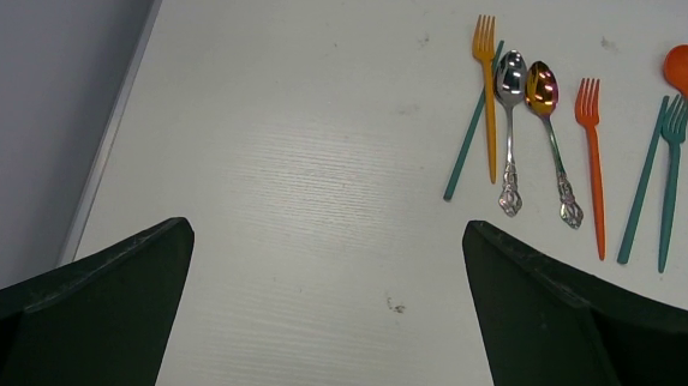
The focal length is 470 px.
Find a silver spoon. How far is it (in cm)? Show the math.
Pixel: (510, 77)
Edge pixels: (505, 212), (512, 50)
Size in the image = sqrt((512 - 505)**2 + (212 - 50)**2) = 162 px
Actual size ~ 16.0 cm
Distance = focal length * actual size / size in the image = 470 * 16.0 / 162 = 46.4 cm
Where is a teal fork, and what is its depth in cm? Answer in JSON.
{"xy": [676, 119], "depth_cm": 45.5}
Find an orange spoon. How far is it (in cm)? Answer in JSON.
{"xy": [683, 62], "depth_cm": 46.3}
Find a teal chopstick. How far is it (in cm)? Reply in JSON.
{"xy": [482, 101], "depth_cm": 46.1}
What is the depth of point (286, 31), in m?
0.49
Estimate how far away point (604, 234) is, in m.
0.42
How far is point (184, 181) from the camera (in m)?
0.43
